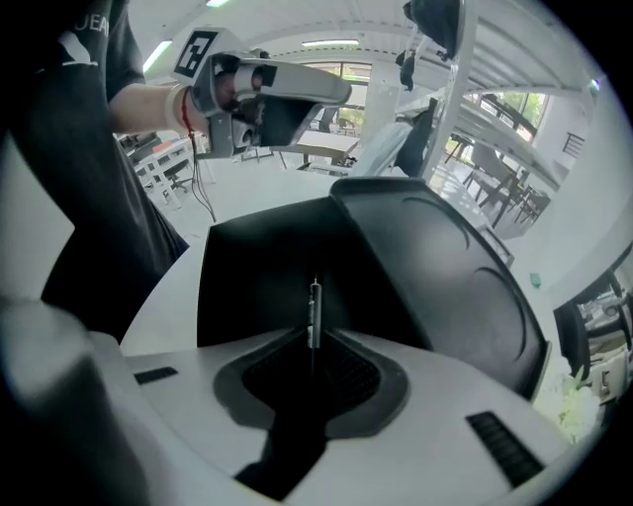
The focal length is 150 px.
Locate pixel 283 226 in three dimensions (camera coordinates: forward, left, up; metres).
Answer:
(0.150, 0.037, 0.028)

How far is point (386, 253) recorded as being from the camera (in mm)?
99

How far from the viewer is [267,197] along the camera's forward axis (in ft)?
0.910

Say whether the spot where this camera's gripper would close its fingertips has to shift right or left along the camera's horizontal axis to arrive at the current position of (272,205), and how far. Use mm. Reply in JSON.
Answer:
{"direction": "left", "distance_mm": 78}

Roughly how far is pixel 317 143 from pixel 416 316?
1.200 meters

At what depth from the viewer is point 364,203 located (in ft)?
0.443

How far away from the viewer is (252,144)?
15.6cm

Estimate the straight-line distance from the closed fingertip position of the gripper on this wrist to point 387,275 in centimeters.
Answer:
6.6

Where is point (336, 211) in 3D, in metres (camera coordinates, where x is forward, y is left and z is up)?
(0.142, -0.018, 0.041)

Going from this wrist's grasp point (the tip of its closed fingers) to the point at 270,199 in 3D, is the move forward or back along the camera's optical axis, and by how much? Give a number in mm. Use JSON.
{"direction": "forward", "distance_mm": 166}

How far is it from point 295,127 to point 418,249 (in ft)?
0.590

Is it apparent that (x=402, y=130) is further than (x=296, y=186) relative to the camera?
Yes

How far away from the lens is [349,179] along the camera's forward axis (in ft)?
0.463

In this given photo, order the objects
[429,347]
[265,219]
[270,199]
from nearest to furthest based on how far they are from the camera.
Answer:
[429,347], [265,219], [270,199]

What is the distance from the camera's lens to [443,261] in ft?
0.314

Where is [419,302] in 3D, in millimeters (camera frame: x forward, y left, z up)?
(77, -61, -30)

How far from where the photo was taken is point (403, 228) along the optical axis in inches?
4.56

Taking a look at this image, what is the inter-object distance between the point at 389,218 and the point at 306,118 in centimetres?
14.1

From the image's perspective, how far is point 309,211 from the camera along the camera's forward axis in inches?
5.89

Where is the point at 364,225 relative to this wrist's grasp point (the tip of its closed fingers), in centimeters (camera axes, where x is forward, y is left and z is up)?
(0.9, -4.4, 7.5)

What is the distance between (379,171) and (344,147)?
0.677m

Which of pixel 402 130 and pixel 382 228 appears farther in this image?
pixel 402 130

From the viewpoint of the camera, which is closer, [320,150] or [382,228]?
[382,228]

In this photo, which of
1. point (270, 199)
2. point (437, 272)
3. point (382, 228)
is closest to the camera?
point (437, 272)

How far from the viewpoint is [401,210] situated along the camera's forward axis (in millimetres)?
132

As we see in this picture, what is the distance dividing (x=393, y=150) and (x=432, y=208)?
35.6cm

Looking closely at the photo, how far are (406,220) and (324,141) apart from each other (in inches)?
46.42
